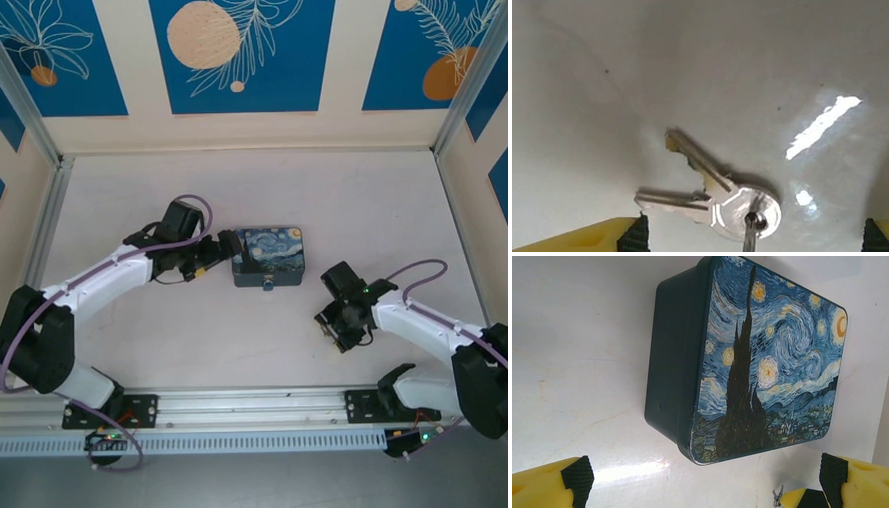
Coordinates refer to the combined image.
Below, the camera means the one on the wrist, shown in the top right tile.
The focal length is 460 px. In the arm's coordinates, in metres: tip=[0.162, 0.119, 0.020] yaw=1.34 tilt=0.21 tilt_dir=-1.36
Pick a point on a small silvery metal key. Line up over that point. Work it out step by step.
Small silvery metal key: at (714, 201)
Where the gripper would land: (761, 222)
Gap right in the image ≈ -0.010 m
Gap up in the image ≈ 0.003 m
Image right, in the arm's axes = (cos(yaw), sin(yaw)) = (cos(1.34), sin(1.34)) = (0.229, 0.973)
Image up, in the arm's axes = (-sin(yaw), cos(yaw)) = (-0.973, 0.229)
Move = gap right · image right + gap up · image up = -0.010 · (0.229, 0.973) + 0.003 · (-0.973, 0.229) = (-0.005, -0.009) m
Target = tip + move = (0.162, 0.119) + (-0.005, -0.009) = (0.157, 0.110) m
Distance to move = √((-0.005)² + (-0.009)²) = 0.010 m
Lined up to begin with (within 0.02 m)? 0.010 < 0.02, so yes
